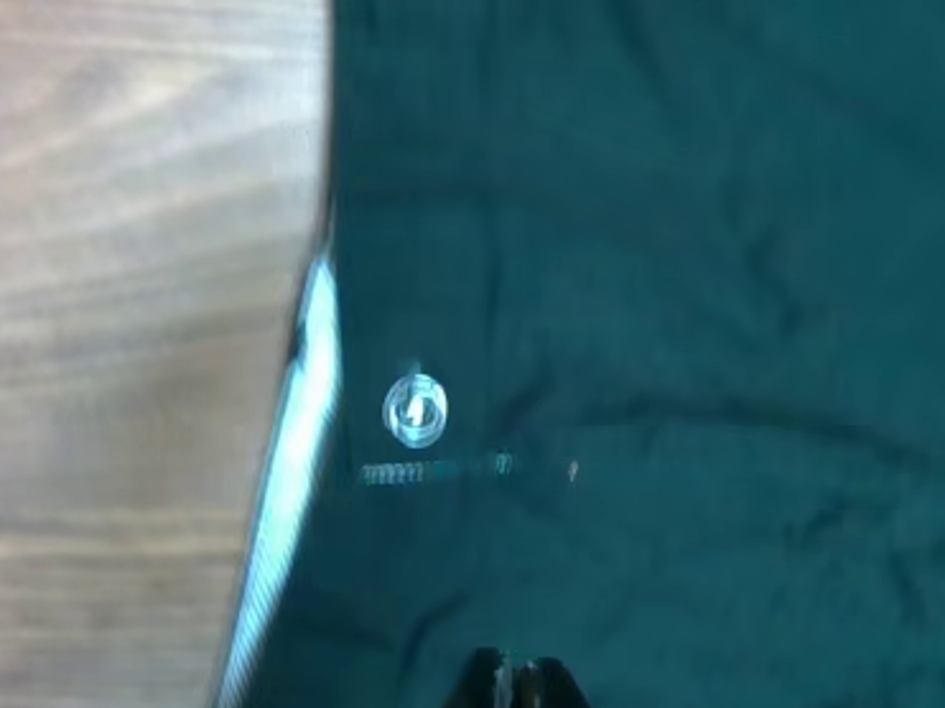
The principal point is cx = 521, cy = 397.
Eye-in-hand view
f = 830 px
Operator: Compute the offset of the silver button from the fingertips (where they meet when closed) in the camera frame, x forward, y left, z up, in centimetres.
Robot: 14.6, 2.9, 3.2
